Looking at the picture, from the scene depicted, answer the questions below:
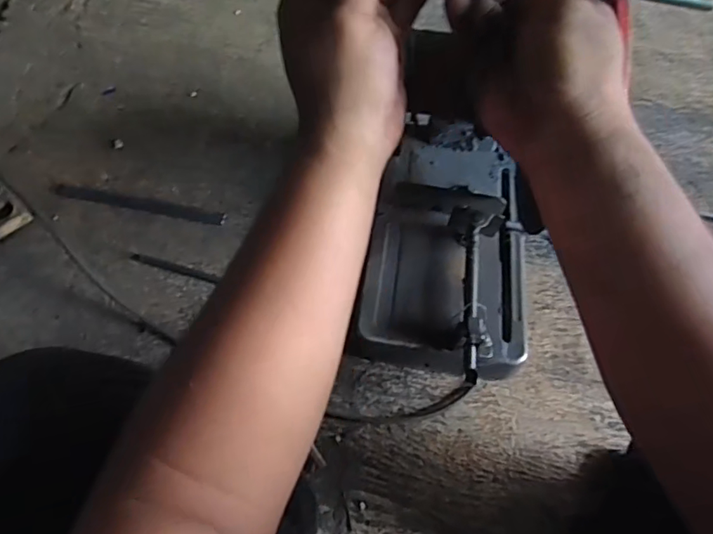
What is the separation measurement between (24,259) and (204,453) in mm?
761

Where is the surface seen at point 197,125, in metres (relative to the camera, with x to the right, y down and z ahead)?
(-0.312, -0.277, 0.976)

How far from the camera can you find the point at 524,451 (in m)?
0.751

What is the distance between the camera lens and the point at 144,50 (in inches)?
42.92

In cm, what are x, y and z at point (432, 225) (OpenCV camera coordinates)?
(12.6, -7.0, 83.9)

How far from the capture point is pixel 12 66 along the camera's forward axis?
1026 millimetres

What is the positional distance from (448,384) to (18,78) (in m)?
1.033

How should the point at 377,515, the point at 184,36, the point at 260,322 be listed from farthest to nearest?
the point at 184,36
the point at 377,515
the point at 260,322

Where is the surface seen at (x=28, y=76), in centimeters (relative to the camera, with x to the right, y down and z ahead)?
(-67.6, -39.4, 101.4)

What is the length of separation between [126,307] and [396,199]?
0.465 m

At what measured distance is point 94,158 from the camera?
938mm

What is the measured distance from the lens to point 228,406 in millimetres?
253

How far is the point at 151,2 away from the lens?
1.171 m

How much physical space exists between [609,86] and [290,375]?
218mm

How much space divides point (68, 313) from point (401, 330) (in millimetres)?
517

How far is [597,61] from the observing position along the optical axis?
0.246 metres

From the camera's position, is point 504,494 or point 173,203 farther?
point 173,203

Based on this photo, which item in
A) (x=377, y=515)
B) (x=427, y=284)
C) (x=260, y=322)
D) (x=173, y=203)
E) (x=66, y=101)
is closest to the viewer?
(x=260, y=322)

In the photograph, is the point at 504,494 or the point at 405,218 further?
the point at 405,218

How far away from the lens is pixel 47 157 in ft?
3.032

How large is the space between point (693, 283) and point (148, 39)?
1.187 meters

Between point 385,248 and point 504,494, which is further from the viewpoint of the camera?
point 385,248

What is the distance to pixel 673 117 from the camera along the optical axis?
108.7 cm
